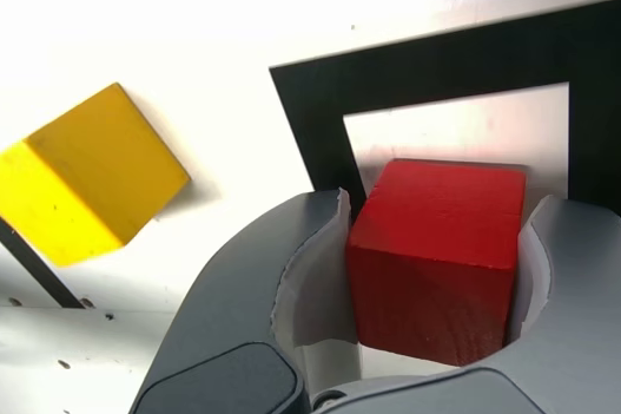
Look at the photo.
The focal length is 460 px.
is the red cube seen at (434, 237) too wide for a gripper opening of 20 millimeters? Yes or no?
yes
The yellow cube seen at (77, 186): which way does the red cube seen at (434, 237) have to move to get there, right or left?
left
